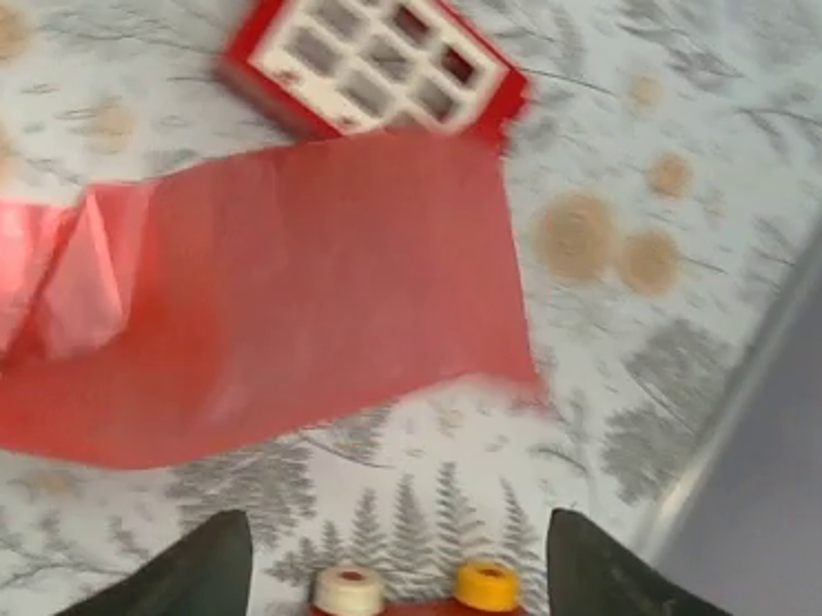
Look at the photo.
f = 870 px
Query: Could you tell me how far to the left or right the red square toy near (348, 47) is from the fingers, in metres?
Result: left: 0.019 m
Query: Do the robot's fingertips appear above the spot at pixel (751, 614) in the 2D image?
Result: yes
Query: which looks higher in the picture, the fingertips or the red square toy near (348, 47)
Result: the red square toy near (348, 47)
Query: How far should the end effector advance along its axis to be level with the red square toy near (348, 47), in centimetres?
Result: 20.3 cm
